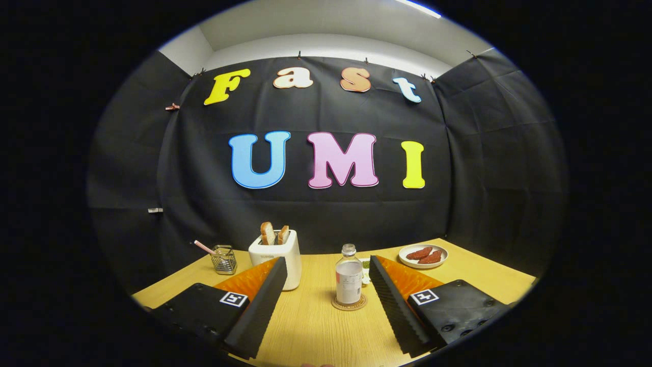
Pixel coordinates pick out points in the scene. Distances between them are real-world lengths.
Let me check the distance from the point at (388, 288) to the point at (289, 267). roughly 356 millimetres
The point at (434, 111) vs the point at (405, 287): how much deeper into the scene is the first? Around 863 millimetres, I think.
Estimate the camera's range to the point at (406, 86). It's about 912 millimetres away.
What is the distance between the camera and the point at (388, 288)? The camera is 86 millimetres from the point at (388, 288).
From the camera's point of view, is the point at (395, 296) or the point at (392, 188) farther away? The more distant is the point at (392, 188).
Need depth of the point at (289, 267) from the camera. The depth is 374 millimetres.
